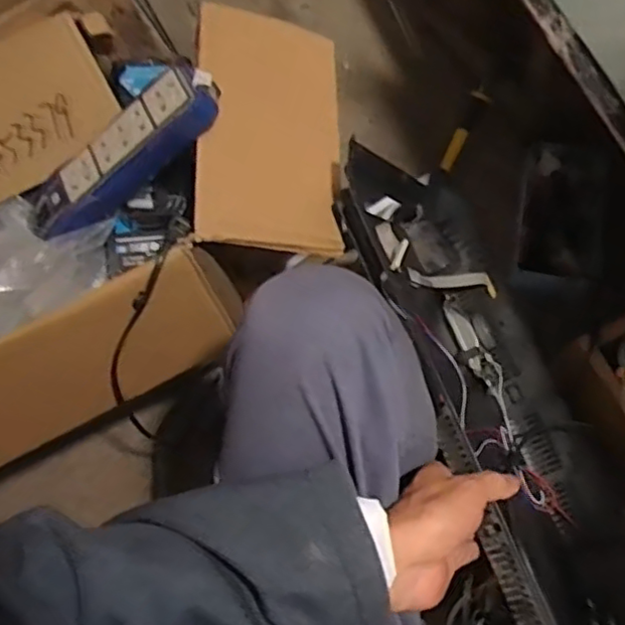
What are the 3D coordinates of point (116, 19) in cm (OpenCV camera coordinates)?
(-19.0, -28.6, 66.9)

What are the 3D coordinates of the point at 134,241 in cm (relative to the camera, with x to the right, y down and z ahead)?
(-16.1, -6.5, 61.7)

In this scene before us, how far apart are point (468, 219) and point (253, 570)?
1.743 feet

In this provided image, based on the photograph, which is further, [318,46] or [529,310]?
[529,310]

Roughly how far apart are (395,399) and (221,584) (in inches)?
5.79

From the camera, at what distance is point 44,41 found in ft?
2.17

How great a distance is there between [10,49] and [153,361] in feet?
1.05

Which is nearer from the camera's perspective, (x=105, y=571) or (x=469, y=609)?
(x=105, y=571)

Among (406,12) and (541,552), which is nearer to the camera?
(541,552)

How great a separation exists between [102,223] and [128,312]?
0.09 metres

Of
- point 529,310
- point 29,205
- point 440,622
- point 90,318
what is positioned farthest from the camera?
point 529,310

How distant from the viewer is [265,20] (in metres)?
0.62

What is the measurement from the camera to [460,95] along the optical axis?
882 millimetres

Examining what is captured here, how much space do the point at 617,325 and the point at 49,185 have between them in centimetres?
58.9

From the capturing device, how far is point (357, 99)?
95.5 cm

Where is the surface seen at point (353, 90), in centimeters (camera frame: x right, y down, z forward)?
(6.0, -31.9, 95.2)

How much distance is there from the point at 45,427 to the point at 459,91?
0.65m

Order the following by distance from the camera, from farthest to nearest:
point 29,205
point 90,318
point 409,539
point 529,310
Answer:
point 529,310 > point 29,205 > point 90,318 > point 409,539

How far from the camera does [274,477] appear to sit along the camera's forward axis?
0.39 meters

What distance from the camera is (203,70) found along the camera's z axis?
61.0 cm

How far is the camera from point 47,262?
59.5cm

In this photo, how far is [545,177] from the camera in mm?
848

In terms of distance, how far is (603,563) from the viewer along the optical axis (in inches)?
25.94
